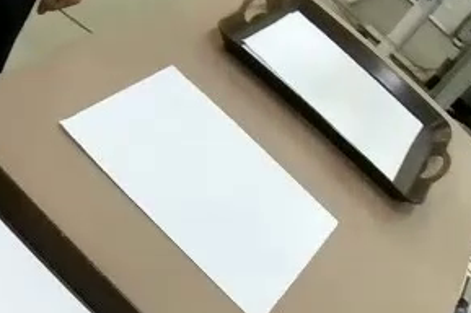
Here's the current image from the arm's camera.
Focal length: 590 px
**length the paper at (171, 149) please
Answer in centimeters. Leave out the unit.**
29.4

